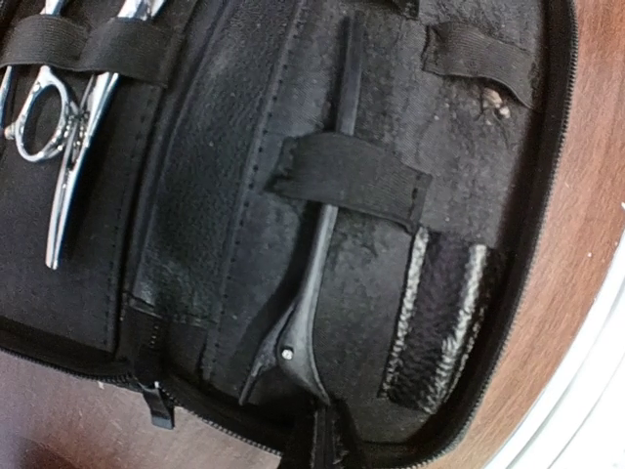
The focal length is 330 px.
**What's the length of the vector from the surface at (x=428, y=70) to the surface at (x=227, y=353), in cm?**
10.2

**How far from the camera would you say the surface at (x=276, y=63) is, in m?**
0.083

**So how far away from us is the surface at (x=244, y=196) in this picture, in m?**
0.087

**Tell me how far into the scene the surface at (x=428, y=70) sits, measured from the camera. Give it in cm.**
8.3

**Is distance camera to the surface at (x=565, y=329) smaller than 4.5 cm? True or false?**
False.

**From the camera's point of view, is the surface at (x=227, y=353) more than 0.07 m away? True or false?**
True.

